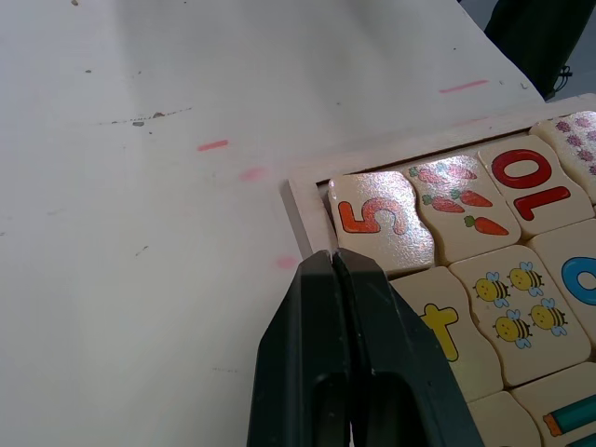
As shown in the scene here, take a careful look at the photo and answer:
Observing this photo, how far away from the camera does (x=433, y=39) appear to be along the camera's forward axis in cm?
16.7

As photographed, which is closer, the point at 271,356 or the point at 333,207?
the point at 271,356

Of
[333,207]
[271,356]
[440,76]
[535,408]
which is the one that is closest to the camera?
[271,356]

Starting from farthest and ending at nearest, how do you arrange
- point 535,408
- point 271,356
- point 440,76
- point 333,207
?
point 440,76
point 333,207
point 535,408
point 271,356

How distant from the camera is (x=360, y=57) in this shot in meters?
0.161

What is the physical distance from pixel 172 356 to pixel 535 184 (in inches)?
5.14

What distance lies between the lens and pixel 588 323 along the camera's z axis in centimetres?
10.4

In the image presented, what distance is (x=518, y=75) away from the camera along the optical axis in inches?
6.20

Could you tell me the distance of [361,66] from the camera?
159mm

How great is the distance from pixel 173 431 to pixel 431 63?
0.169m

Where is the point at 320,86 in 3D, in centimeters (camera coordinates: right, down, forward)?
(0.9, -5.7, 15.3)

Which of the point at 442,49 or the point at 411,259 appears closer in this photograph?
the point at 411,259

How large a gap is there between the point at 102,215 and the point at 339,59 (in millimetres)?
116

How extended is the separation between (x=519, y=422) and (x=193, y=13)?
20.2cm

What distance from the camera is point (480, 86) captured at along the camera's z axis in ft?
0.507

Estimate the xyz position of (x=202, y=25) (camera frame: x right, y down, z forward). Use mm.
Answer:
(-45, -92, 169)

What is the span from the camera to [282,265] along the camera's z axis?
116 millimetres

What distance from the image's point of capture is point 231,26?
16.9cm

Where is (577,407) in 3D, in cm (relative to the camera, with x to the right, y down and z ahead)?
(7.3, 4.8, 9.4)

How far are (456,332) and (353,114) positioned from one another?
3.53 inches

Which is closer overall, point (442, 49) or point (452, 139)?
point (452, 139)

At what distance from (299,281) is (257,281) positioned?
0.038m

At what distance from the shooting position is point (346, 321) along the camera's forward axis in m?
0.070
